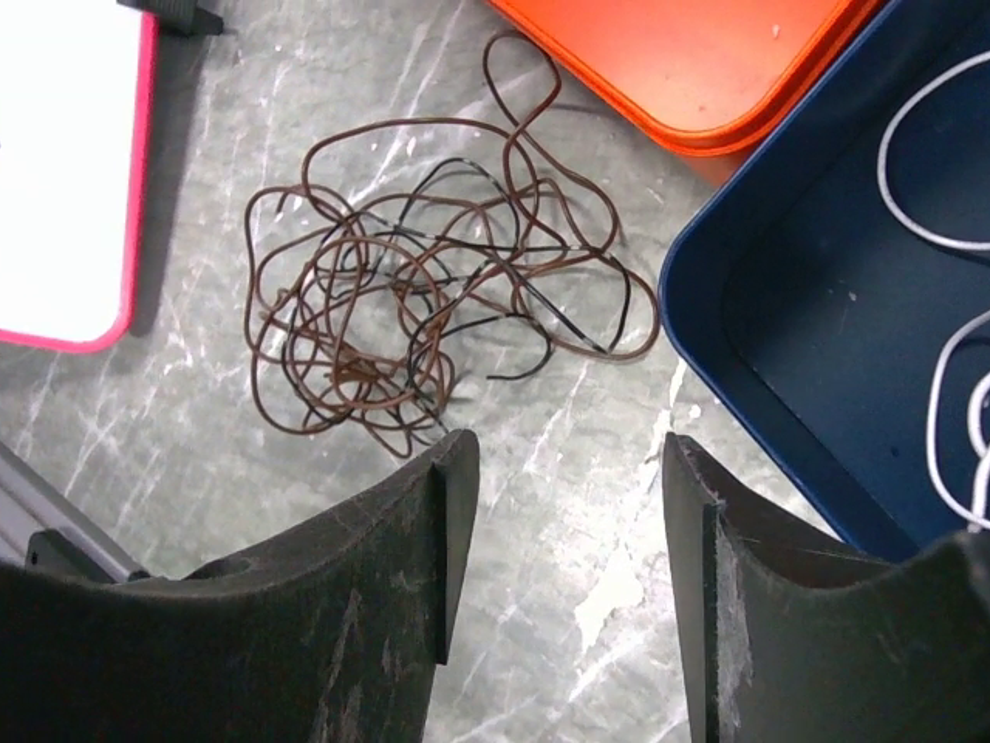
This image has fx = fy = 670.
Where should a highlight box go to cover the orange tray near (704, 65), right or left? Answer: right
Using clock directions with 12 straight ahead, is the dark blue tray near (817, 305) nearer 9 o'clock or 3 o'clock for someone in front of the camera facing it? Answer: 9 o'clock
After a horizontal flip of this frame, like a selfie preview, where would the whiteboard near (44, 65) appear: left or right? Answer: right
